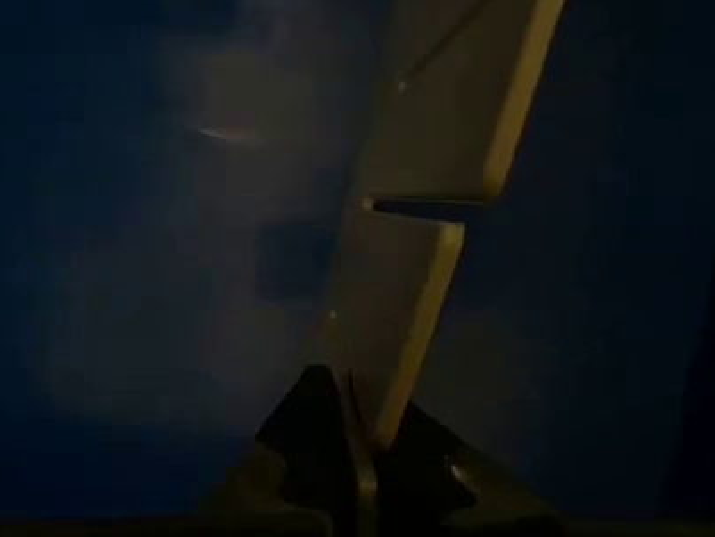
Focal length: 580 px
**Question:** From the camera's point of view, is the spot at [302, 503] or the spot at [386, 384] farther away? Return JSON.
**Answer:** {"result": "spot at [386, 384]"}

**Question:** From the camera's point of view, is the spot at [359, 396] or the spot at [473, 520] farther away? Return JSON.
**Answer:** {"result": "spot at [359, 396]"}

**Question:** From the camera's point of view, is the spot at [389, 388] or the spot at [487, 514] farther away? Return JSON.
**Answer:** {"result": "spot at [389, 388]"}

**Question:** Say the depth of the spot at [359, 363]. (in cm) Return JSON.
**Answer:** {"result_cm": 9.4}

**Question:** Checking: how far is the spot at [487, 514] from the spot at [389, 388]? (in cm) Return JSON.
**Answer:** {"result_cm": 2.4}

